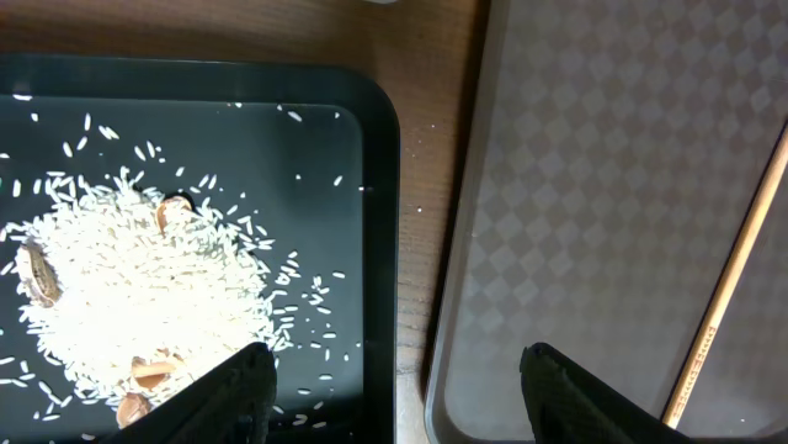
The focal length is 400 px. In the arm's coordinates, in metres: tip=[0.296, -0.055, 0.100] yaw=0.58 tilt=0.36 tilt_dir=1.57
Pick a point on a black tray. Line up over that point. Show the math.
Black tray: at (369, 247)
Going straight down, the gripper lands at: (351, 258)
Error right in the image ≈ 0.010 m
Error up in the image ≈ 0.006 m
Image right, in the arm's axes = (cos(yaw), sin(yaw)) = (cos(0.58), sin(0.58)) = (0.836, 0.548)
Image up, in the arm's axes = (-sin(yaw), cos(yaw)) = (-0.548, 0.836)
Move = error right · image right + error up · image up = 0.010 · (0.836, 0.548) + 0.006 · (-0.548, 0.836) = (0.005, 0.010) m
Goal = tip + move = (0.296, -0.055) + (0.005, 0.010) = (0.301, -0.045) m
Distance to move = √(0.005² + 0.010²) = 0.011 m
Already lined up (within 0.02 m)? 0.011 < 0.02, so yes
